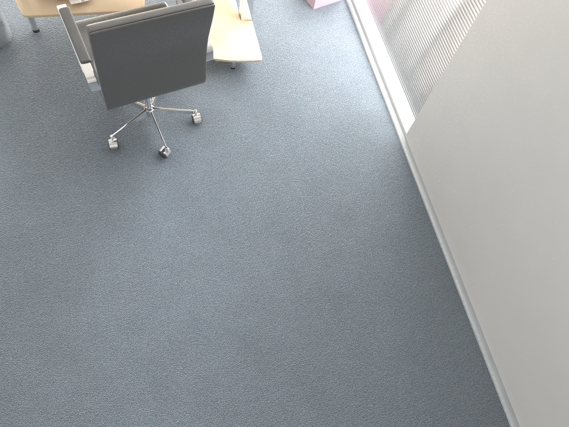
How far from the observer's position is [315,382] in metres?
2.34

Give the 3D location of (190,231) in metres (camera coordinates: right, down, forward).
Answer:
(-0.50, 0.09, 2.60)

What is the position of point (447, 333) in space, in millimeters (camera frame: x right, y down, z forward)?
(839, 616, 2537)

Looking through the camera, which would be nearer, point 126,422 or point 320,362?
point 126,422

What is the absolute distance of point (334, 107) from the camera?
310 centimetres

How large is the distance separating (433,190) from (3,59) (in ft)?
8.64

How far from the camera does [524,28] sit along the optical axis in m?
1.96

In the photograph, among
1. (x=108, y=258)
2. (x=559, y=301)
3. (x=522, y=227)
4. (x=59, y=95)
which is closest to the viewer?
(x=559, y=301)

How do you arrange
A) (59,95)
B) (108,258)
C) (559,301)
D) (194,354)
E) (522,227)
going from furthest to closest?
(59,95)
(108,258)
(194,354)
(522,227)
(559,301)

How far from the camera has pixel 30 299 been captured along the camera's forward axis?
2330 millimetres

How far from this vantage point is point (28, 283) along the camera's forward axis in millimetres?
2362

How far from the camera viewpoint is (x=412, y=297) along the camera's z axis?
2598 millimetres

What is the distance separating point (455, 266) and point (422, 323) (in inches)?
15.2

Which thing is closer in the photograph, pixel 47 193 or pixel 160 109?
pixel 47 193

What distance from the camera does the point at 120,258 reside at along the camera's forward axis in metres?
2.48

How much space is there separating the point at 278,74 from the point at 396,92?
764 mm

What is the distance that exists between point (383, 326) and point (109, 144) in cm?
176

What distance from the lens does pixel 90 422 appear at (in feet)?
7.00

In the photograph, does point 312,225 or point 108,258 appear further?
point 312,225

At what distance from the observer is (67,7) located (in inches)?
84.0

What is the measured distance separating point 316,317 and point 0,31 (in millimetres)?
2452

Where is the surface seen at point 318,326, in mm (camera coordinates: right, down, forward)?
(171, 562, 2462)

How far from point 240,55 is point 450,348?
6.74 ft
